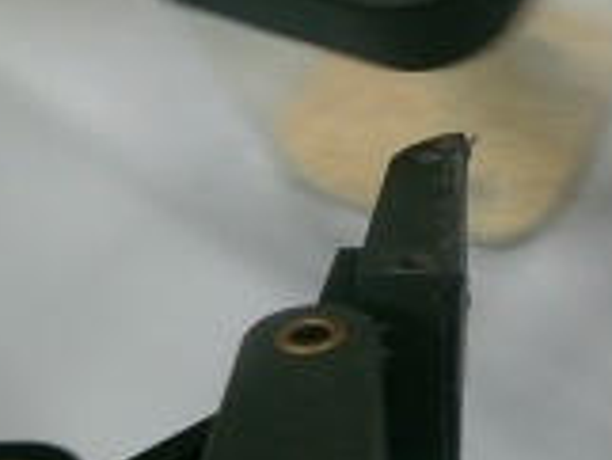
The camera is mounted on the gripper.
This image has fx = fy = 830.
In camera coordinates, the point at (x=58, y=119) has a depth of 244 millimetres.
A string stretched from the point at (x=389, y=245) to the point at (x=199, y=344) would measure 119 millimetres.
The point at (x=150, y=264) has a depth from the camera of 210 millimetres.
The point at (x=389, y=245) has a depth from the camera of 81 millimetres.
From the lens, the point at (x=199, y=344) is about 194 millimetres away.
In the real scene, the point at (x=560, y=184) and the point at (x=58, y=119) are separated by 140 millimetres, point to point.
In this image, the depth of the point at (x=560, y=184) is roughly 178 millimetres.
